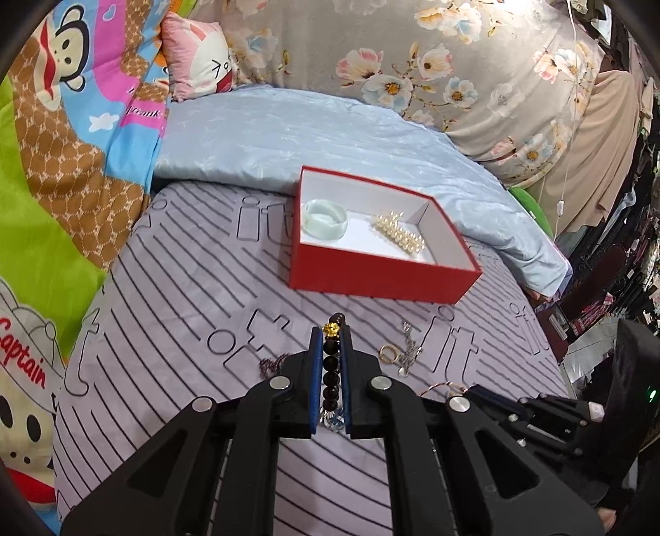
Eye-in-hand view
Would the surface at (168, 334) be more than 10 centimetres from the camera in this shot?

Yes.

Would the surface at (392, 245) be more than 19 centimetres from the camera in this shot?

Yes.

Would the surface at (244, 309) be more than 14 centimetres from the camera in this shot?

Yes.

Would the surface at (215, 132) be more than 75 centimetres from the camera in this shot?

No.

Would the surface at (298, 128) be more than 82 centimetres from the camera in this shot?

No.

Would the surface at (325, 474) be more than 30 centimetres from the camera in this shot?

No.

